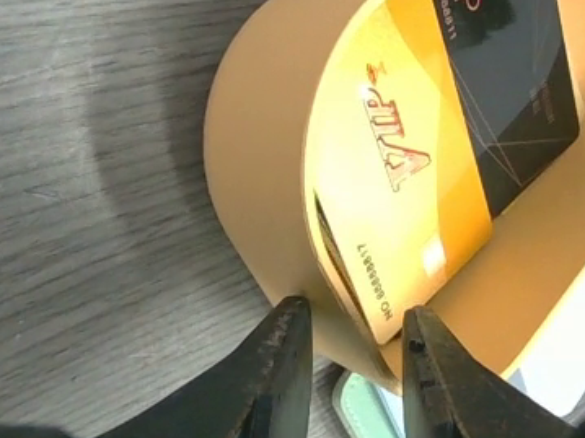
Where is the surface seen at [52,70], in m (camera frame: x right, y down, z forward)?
(-0.044, -0.027, 0.136)

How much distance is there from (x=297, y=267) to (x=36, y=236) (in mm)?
50

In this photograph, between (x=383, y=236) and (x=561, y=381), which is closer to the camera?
(x=383, y=236)

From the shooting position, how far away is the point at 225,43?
15.7 centimetres

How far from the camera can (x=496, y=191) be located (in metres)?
0.20

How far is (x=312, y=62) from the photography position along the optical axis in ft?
0.40

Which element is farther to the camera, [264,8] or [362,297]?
[362,297]

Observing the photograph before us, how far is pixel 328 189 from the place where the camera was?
0.534 feet

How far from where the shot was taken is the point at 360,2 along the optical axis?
0.407ft

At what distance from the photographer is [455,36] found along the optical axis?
182 millimetres

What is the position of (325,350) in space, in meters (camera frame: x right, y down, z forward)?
(0.008, 0.030, 0.157)

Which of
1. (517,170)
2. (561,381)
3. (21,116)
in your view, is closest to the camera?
(21,116)

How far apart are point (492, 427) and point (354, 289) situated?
96mm

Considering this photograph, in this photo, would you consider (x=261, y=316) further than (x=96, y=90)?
Yes

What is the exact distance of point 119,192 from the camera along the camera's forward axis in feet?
0.49

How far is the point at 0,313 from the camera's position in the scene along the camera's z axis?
0.454 feet

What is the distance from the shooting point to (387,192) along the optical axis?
0.574ft

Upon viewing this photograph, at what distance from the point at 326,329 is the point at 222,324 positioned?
0.03m

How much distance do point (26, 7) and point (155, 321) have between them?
69 millimetres

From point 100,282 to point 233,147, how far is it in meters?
0.04

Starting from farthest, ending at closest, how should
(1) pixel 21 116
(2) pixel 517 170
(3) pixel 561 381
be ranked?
(3) pixel 561 381
(2) pixel 517 170
(1) pixel 21 116

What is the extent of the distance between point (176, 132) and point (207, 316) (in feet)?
0.14

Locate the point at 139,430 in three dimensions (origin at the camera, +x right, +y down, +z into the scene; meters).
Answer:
(-0.017, 0.024, 0.080)
